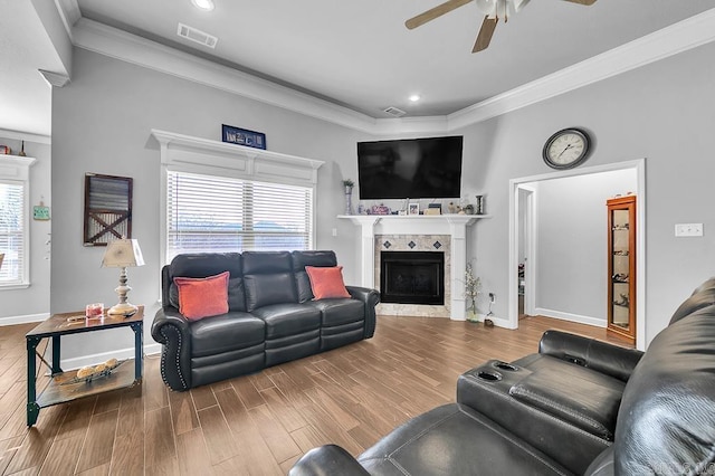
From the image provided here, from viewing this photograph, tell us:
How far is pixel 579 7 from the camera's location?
2506 mm

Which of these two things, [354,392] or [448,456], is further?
[354,392]

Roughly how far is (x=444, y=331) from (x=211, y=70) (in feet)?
14.3

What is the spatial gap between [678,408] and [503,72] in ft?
13.2

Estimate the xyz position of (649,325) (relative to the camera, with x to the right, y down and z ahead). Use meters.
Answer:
(2.97, 0.89, 2.95)

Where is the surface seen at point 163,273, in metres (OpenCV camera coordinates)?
(-1.93, 0.35, 2.89)

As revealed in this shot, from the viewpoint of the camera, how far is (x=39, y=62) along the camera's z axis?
8.09 feet

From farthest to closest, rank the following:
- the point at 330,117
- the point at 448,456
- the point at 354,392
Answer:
the point at 330,117, the point at 354,392, the point at 448,456

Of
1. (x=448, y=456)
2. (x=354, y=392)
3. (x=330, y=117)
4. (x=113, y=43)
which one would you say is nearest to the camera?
(x=448, y=456)

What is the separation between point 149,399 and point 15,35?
289 centimetres

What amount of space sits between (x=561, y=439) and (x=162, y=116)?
164 inches

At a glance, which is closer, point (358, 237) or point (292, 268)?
point (292, 268)

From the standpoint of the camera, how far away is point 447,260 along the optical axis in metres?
4.67

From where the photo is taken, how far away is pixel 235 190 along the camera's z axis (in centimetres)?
371

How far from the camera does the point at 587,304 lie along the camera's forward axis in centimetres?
435

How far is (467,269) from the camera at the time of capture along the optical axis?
4562mm

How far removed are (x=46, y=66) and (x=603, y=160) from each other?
218 inches

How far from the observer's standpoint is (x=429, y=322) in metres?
4.36

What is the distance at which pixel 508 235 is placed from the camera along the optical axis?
4.10 m

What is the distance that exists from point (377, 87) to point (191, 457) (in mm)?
4191

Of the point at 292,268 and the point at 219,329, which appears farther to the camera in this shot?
the point at 292,268

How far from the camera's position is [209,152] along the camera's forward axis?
3453 mm

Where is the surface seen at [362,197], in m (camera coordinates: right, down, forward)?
(0.08, -0.68, 4.83)
